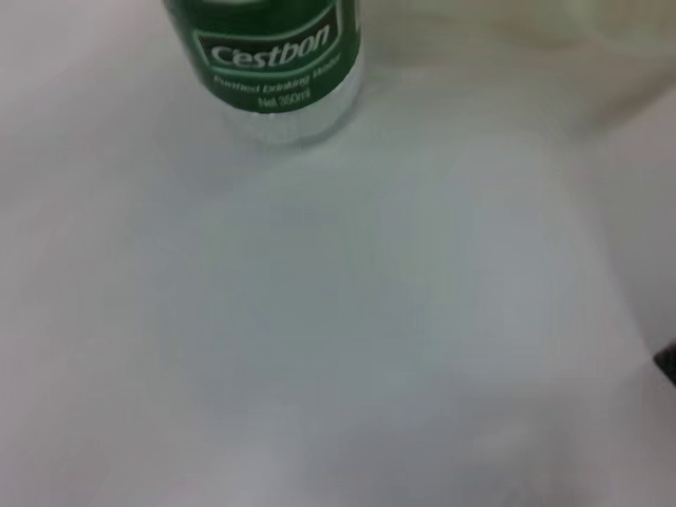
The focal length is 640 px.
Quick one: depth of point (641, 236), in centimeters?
21.8 centimeters
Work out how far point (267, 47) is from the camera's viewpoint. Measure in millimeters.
179 millimeters
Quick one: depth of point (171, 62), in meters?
0.247 meters
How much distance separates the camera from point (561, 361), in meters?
0.206 meters
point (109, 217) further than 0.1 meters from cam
yes
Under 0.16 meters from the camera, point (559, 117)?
no
